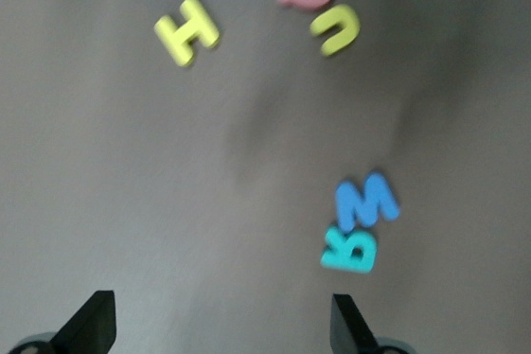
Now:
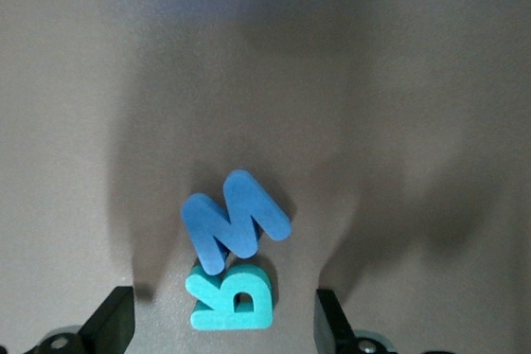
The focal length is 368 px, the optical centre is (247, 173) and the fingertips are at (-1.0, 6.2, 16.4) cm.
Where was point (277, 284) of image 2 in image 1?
[378, 247]
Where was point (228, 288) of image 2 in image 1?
[350, 243]
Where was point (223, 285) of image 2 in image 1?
[348, 240]
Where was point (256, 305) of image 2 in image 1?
[364, 257]
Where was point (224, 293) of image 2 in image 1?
[347, 246]
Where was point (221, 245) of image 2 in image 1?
[354, 215]
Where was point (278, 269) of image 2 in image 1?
[381, 238]
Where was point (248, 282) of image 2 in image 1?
[363, 242]
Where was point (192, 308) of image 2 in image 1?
[320, 252]
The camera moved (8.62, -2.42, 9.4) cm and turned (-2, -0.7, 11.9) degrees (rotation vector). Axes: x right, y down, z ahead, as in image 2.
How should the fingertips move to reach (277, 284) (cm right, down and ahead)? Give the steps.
Same point in image 1: (378, 247)
Lens distortion: small
With the camera's turn undone = (378, 247) rotated by (2, 0.7, -11.9) degrees = (394, 205)
Disparity in x = 394 - 277 = 117 px
Pixels from centre = 394 - 247 = 147 px
Depth = (focal length * move right - pixels from centre * move ahead) / disparity = (368 * 8.62 - 147 * 9.4) / 117 = (3172.16 - 1381.8) / 117 = 1790.36 / 117 = 15.3 cm
Right of the camera = (x - centre x) * depth / focal length = (277 - 247) * 15.3 / 368 = 1.2 cm
Down from the camera = (y - centre y) * depth / focal length = (284 - 173) * 15.3 / 368 = 4.6 cm
From the fingertips = (right, down, depth) - fingertips = (1.2, 4.6, 15.3) - (-1.0, 6.2, 16.4) = (2.2, -1.6, -1.1) cm
Between the fingers? maybe
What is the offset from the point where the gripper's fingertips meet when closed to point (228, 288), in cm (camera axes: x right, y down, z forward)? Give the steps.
Same point in image 1: (350, 243)
Lens distortion: small
With the camera's turn undone = (350, 243) rotated by (2, 0.7, -11.9) degrees = (365, 207)
Disparity in x = 365 - 228 = 137 px
Pixels from centre = 365 - 247 = 118 px
Depth = (focal length * move right - pixels from centre * move ahead) / disparity = (368 * 8.62 - 118 * 9.4) / 137 = (3172.16 - 1109.2) / 137 = 2062.96 / 137 = 15.1 cm
Right of the camera = (x - centre x) * depth / focal length = (228 - 247) * 15.1 / 368 = -0.8 cm
Down from the camera = (y - centre y) * depth / focal length = (288 - 173) * 15.1 / 368 = 4.7 cm
From the fingertips = (right, down, depth) - fingertips = (-0.8, 4.7, 15.1) - (-1.0, 6.2, 16.4) = (0.2, -1.5, -1.3) cm
Between the fingers? maybe
